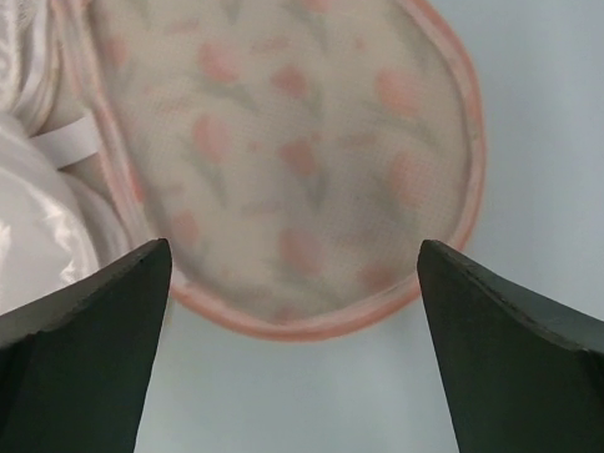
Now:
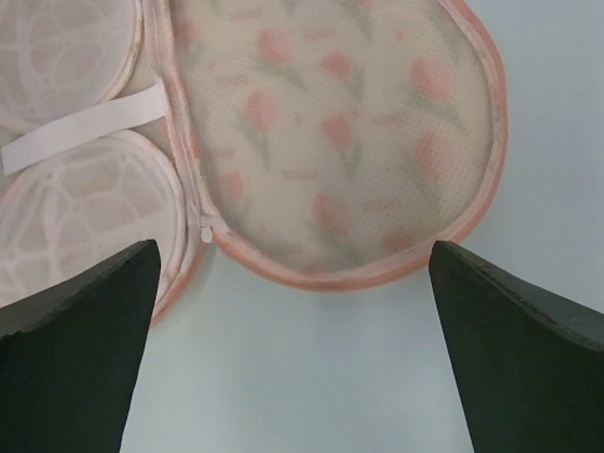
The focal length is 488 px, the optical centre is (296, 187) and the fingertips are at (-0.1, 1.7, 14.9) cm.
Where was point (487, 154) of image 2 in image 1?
[466, 175]
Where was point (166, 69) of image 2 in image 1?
[94, 97]
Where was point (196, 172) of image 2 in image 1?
[142, 216]
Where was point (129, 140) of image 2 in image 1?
[60, 183]
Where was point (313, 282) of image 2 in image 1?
[286, 331]
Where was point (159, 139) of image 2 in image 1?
[94, 180]
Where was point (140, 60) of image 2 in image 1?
[61, 89]
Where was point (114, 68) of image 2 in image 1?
[31, 99]
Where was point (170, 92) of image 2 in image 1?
[101, 124]
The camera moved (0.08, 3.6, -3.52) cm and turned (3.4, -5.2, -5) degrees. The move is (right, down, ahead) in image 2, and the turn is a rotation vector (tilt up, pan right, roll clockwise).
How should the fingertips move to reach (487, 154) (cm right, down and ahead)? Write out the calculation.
Match in image 1: (466, 175)
Lens distortion: small
Corrected for the turn = (466, 175) rotated by (-3.4, 5.2, 5) degrees = (517, 221)
Shift in y = 221 - 154 = 67 px
Pixels from centre = 221 - 187 = 34 px
Depth = (focal length * move down - pixels from centre * move ahead) / shift = (488 * 3.6 - 34 * (-3.52)) / 67 = (1756.8 - (-119.68)) / 67 = 1876.48 / 67 = 28.0 cm
Right of the camera = (x - centre x) * depth / focal length = (487 - 296) * 28.0 / 488 = 11.0 cm
Down from the camera = (y - centre y) * depth / focal length = (154 - 187) * 28.0 / 488 = -1.9 cm
From the fingertips = (right, down, depth) - fingertips = (11.0, -1.9, 28.0) - (-0.1, 1.7, 14.9) = (11.1, -3.6, 13.1) cm
Is that point where the fingertips would close? no
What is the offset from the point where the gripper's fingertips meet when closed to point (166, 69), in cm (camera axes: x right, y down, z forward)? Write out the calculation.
Match in image 1: (94, 97)
Lens distortion: small
Corrected for the turn = (94, 97) rotated by (-3.4, 5.2, 5) degrees = (153, 114)
Shift in y = 114 - 69 = 45 px
Pixels from centre = 114 - 187 = -73 px
Depth = (focal length * move down - pixels from centre * move ahead) / shift = (488 * 3.6 - (-73) * (-3.52)) / 45 = (1756.8 - 256.96) / 45 = 1499.84 / 45 = 33.3 cm
Right of the camera = (x - centre x) * depth / focal length = (166 - 296) * 33.3 / 488 = -8.9 cm
Down from the camera = (y - centre y) * depth / focal length = (69 - 187) * 33.3 / 488 = -8.1 cm
From the fingertips = (right, down, depth) - fingertips = (-8.9, -8.1, 33.3) - (-0.1, 1.7, 14.9) = (-8.8, -9.8, 18.4) cm
Is that point where the fingertips would close? no
